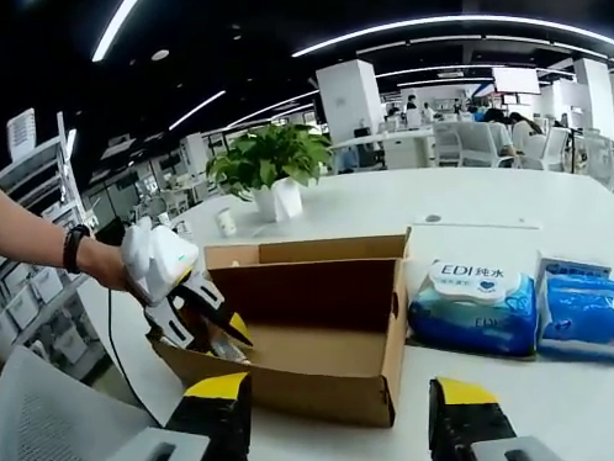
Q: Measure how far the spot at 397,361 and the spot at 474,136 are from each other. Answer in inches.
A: 98.5 in
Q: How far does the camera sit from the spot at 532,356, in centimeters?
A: 17.0 cm
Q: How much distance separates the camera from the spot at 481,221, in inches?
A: 18.7 in
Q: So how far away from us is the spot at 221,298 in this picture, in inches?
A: 12.2 in
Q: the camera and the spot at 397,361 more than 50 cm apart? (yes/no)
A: no
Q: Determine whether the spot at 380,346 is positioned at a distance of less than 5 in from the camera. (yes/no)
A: no
